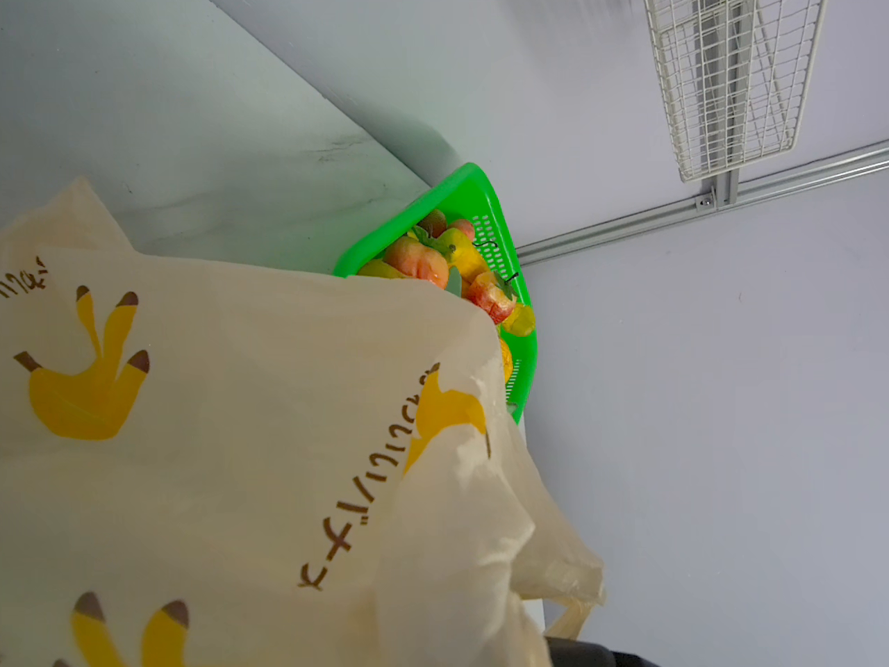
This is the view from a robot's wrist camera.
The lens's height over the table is 0.31 m.
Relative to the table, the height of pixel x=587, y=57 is 0.24 m.
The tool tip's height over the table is 0.26 m.
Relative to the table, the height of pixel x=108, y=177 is 0.00 m.
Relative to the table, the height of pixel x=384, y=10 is 0.10 m.
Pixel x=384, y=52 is 0.07 m above the table.
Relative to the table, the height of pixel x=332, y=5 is 0.06 m.
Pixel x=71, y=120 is 0.00 m above the table.
